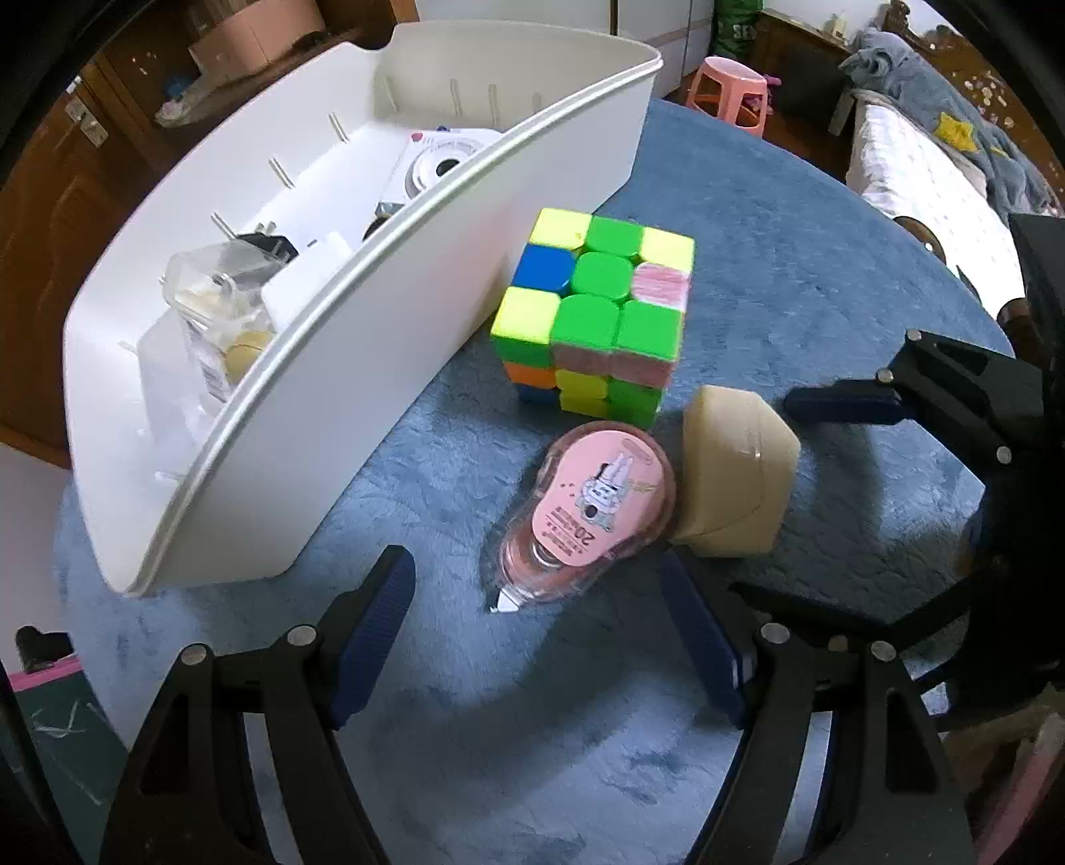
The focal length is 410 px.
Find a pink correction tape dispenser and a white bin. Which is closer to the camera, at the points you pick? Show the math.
Pink correction tape dispenser: pixel (604, 494), depth: about 13.4 cm
White bin: pixel (319, 400), depth: about 10.9 cm
Compare the depths: 10.9 < 13.4
Answer: white bin
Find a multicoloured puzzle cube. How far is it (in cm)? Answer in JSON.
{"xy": [590, 319], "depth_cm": 11.1}
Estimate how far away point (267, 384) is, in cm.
8.6
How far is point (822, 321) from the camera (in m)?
0.162
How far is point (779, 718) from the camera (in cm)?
4.7
